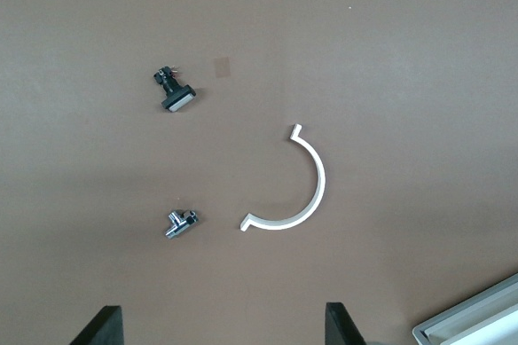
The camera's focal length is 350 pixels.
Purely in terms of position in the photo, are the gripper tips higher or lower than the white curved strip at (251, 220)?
lower
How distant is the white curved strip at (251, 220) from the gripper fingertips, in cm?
40.6cm
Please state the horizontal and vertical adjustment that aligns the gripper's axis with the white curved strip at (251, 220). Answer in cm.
1.6cm right and 3.6cm down
